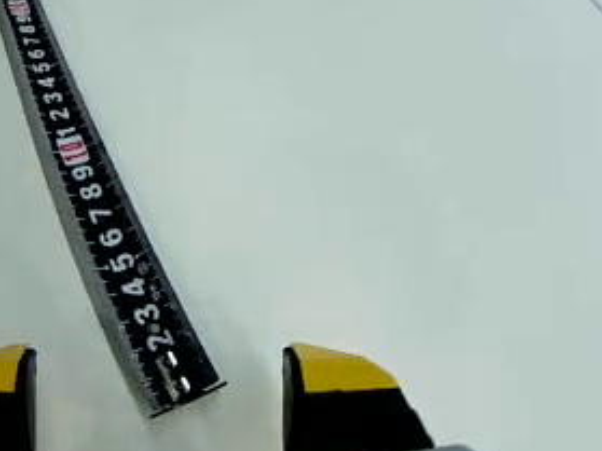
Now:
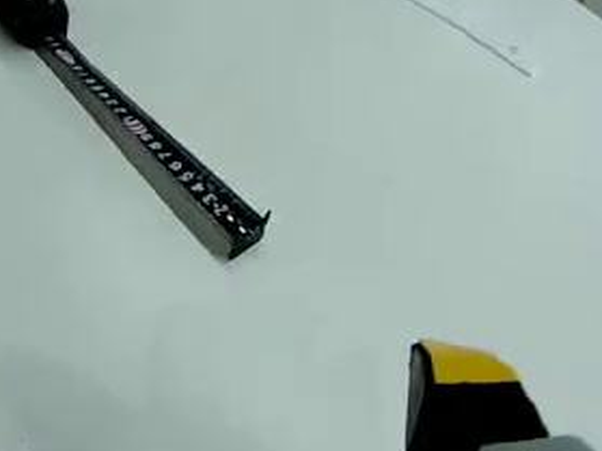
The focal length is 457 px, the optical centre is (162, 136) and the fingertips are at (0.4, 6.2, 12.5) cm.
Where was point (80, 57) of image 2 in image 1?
[40, 7]
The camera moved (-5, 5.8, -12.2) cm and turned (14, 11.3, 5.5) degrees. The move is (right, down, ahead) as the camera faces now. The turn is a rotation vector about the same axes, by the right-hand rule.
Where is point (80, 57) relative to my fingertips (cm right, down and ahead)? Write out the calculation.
In image 1: (40, 7)
Lens distortion: small
With the camera's turn undone = (40, 7) rotated by (-14, -11.3, -5.5) degrees = (-64, 134)
Disparity in x = -64 − 80 = -144 px
Pixels from centre = -64 − 162 = -226 px
Depth = (focal length × move right − pixels from centre × move ahead) / disparity = (457 × (-5) − (-226) × (-12.2)) / (-144) = (-2285 − 2757.2) / (-144) = -5042.2 / (-144) = 35.0 cm
Right of the camera ≈ -6.4 cm
Down from the camera ≈ -6.2 cm
Offset = (right, down, depth) − fingertips = (-6.4, -6.2, 35.0) − (0.4, 6.2, 12.5) = (-6.8, -12.4, 22.5) cm
Would closing now pinch that exact spot? no
